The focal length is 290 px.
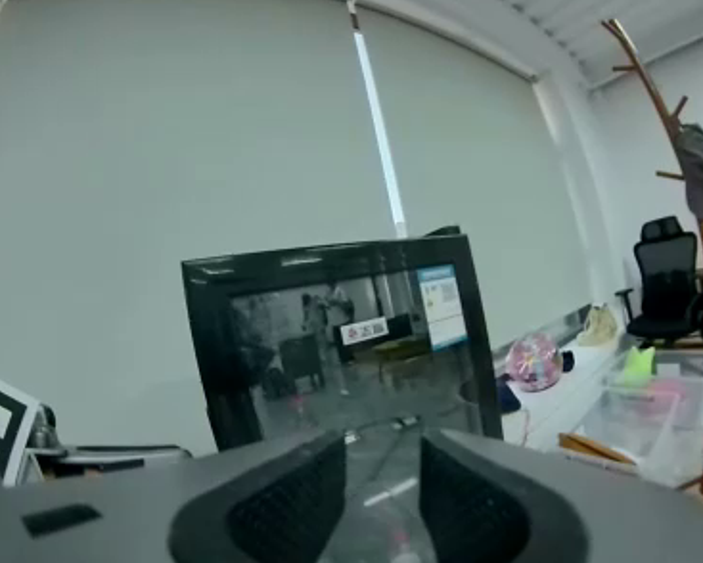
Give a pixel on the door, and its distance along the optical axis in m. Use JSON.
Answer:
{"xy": [351, 336], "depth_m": 0.326}

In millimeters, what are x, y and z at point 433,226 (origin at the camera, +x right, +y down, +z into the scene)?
(354, -238, 1206)

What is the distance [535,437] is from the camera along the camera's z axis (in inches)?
40.14

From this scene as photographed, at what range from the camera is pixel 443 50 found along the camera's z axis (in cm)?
146.0

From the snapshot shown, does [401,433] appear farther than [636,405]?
No

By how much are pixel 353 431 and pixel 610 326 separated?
6.929 ft

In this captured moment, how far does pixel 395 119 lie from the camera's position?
1.21 metres

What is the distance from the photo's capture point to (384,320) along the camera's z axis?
0.34m

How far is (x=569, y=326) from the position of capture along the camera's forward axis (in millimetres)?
1929

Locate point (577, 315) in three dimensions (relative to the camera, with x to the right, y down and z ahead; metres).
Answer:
(1.812, 0.269, 1.916)

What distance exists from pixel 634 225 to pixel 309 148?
3.04 m

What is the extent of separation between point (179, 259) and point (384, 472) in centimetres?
78.9

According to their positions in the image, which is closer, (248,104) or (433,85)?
(248,104)

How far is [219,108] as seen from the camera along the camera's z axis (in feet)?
2.94

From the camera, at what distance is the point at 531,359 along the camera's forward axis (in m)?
1.17

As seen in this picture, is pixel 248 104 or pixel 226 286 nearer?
pixel 226 286

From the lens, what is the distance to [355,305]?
0.33m

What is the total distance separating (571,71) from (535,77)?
629mm
